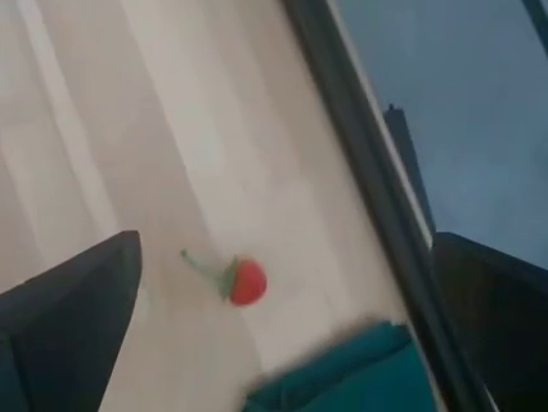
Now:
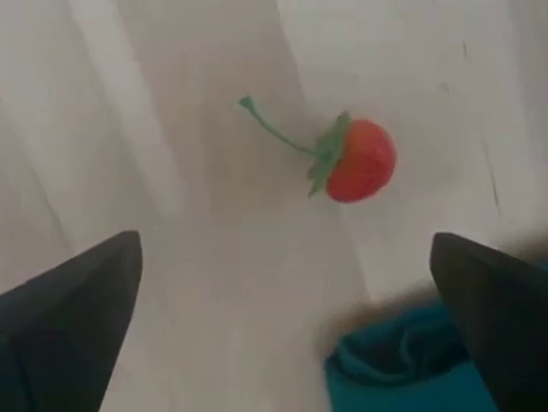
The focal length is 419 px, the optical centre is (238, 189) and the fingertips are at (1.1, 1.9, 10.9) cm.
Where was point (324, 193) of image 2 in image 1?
[228, 301]
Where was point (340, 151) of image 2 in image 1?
[235, 277]
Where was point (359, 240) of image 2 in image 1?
[253, 329]
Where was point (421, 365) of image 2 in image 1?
[292, 403]
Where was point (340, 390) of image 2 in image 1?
out of view
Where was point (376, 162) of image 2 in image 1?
[256, 282]
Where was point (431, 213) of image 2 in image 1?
[293, 311]
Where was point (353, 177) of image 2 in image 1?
[244, 291]
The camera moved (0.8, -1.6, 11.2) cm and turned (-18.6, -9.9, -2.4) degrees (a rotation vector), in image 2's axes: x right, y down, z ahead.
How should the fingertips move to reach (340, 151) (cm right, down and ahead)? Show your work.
Same point in image 1: (235, 277)
Lens distortion: small
With the camera's turn undone = (235, 277) rotated by (18.6, 9.9, 2.4) degrees = (307, 141)
Disparity in x = 307 - 340 = -33 px
Pixels from centre = 307 - 238 = 69 px
Depth = (focal length · move right - pixels from centre · move ahead) / disparity = (419 · 0.8 - 69 · 11.2) / (-33) = (335.2 - 772.8) / (-33) = -437.6 / (-33) = 13.3 cm
Right of the camera = (x - centre x) · depth / focal length = (340 - 238) · 13.3 / 419 = 3.2 cm
Down from the camera = (y - centre y) · depth / focal length = (151 - 189) · 13.3 / 419 = -1.2 cm
From the fingertips = (right, down, depth) - fingertips = (3.2, -1.2, 13.3) - (1.1, 1.9, 10.9) = (2.1, -3.1, 2.4) cm
Between the fingers? no
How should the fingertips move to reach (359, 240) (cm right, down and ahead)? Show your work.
Same point in image 1: (253, 329)
Lens distortion: small
With the camera's turn undone = (253, 329) rotated by (18.6, 9.9, 2.4) degrees = (322, 191)
Disparity in y = 191 - 240 = -49 px
Pixels from centre = 191 - 189 = 2 px
Depth = (focal length · move down - pixels from centre · move ahead) / disparity = (419 · (-1.6) - 2 · 11.2) / (-49) = (-670.4 - 22.4) / (-49) = -692.8 / (-49) = 14.1 cm
Right of the camera = (x - centre x) · depth / focal length = (359 - 238) · 14.1 / 419 = 4.1 cm
Down from the camera = (y - centre y) · depth / focal length = (240 - 189) · 14.1 / 419 = 1.7 cm
From the fingertips = (right, down, depth) - fingertips = (4.1, 1.7, 14.1) - (1.1, 1.9, 10.9) = (3.0, -0.2, 3.2) cm
Between the fingers? no
